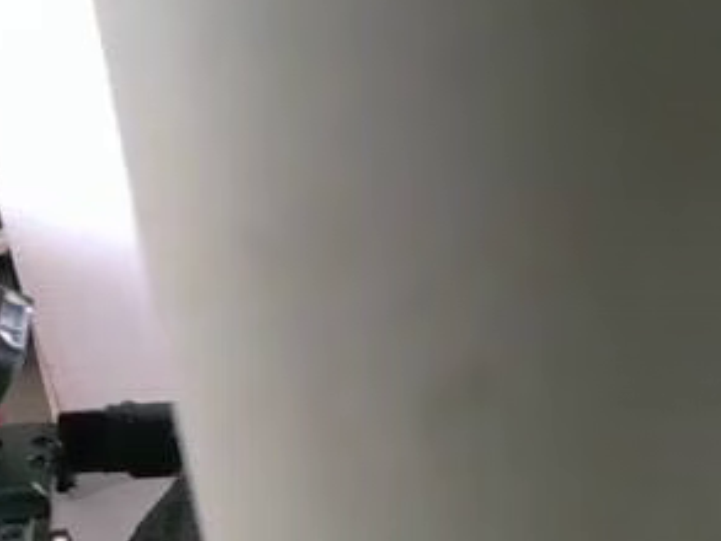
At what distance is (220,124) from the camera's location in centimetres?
5.7

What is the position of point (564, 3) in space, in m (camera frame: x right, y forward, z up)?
(0.010, 0.049, 0.013)

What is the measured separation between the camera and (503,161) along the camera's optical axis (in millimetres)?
51

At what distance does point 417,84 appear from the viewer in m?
0.052

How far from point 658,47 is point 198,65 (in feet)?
0.083

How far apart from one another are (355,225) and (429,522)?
1.8 cm

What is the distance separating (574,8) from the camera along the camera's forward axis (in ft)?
0.161

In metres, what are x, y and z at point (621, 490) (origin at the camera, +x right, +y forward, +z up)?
(0.015, 0.055, -0.012)

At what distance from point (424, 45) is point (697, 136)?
1.5 centimetres

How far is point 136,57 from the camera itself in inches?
2.37

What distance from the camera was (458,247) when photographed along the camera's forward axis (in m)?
0.054

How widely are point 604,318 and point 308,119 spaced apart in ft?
0.063

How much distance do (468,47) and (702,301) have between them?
0.018 m

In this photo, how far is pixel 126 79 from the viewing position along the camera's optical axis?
0.203ft

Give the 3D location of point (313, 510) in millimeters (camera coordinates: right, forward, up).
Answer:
(-3, 61, -15)

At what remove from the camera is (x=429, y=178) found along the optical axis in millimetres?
53

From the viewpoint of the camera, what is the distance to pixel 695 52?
49 millimetres

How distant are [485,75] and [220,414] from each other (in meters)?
0.028
